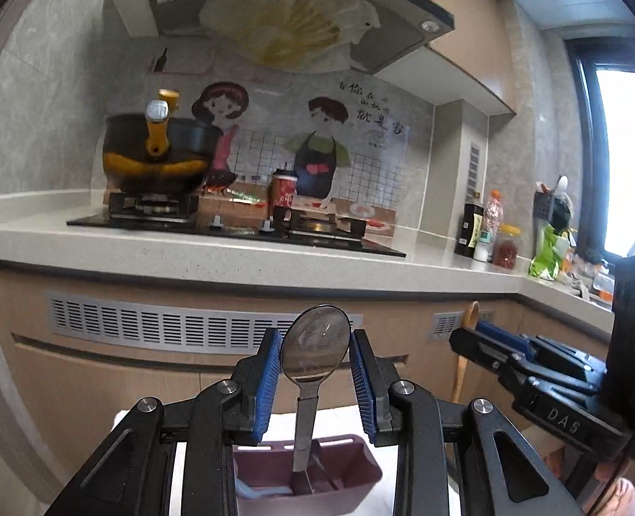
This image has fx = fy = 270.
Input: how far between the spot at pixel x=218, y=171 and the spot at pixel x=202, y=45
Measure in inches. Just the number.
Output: 20.7
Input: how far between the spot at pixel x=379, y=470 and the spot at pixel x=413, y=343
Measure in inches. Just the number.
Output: 13.2
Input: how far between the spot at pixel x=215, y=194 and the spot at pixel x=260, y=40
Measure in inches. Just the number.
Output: 21.7
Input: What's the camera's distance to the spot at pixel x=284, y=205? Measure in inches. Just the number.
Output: 34.9
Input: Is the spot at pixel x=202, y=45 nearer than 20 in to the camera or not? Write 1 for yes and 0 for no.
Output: 0
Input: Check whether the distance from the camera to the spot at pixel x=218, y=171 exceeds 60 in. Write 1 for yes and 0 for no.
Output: 0
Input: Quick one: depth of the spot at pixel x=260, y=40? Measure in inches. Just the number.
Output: 24.7
